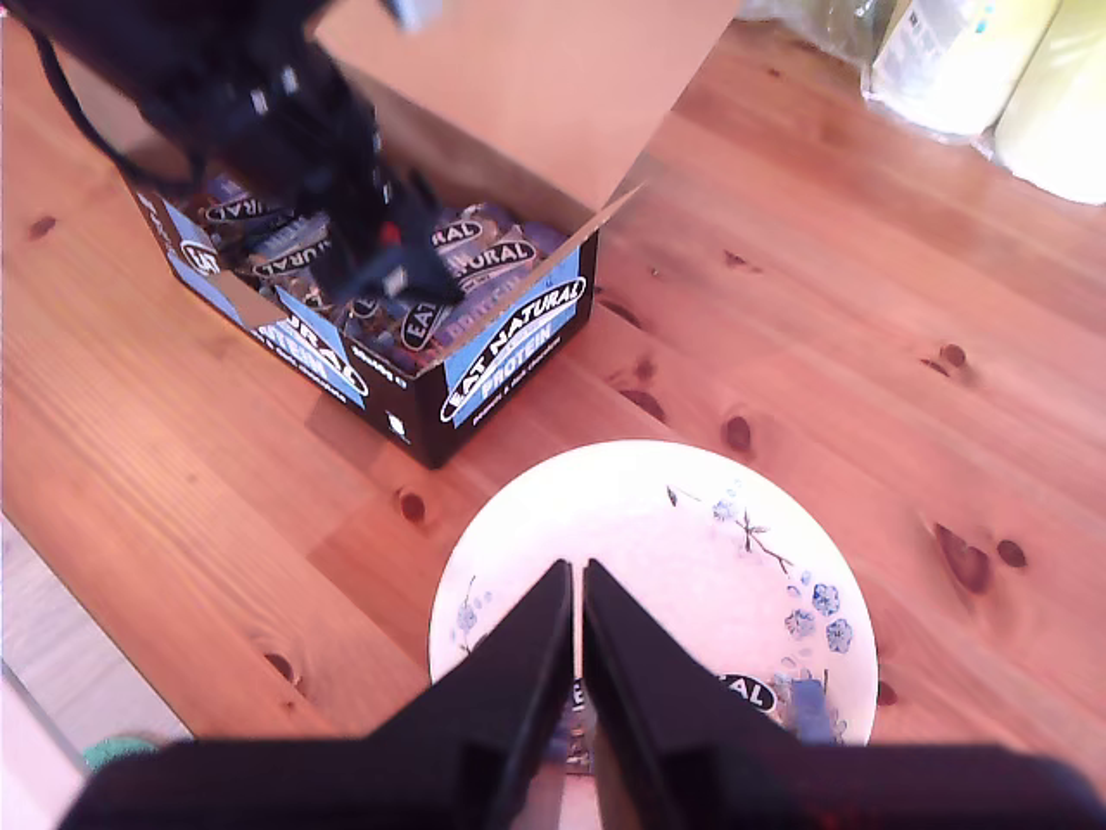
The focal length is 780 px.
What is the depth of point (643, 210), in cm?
54.4
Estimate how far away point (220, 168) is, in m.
0.288
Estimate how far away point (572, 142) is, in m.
0.420
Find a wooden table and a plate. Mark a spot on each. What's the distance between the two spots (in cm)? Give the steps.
Wooden table: at (830, 329), depth ~ 48.8 cm
Plate: at (572, 519), depth ~ 39.5 cm
Difference in the image plane ~ 19.3 cm
Depth difference = 48.8 - 39.5 = 9.3 cm
Distance = sqrt(difference in the image plane**2 + depth difference**2) = sqrt(19.3**2 + 9.3**2) = 21.4 cm
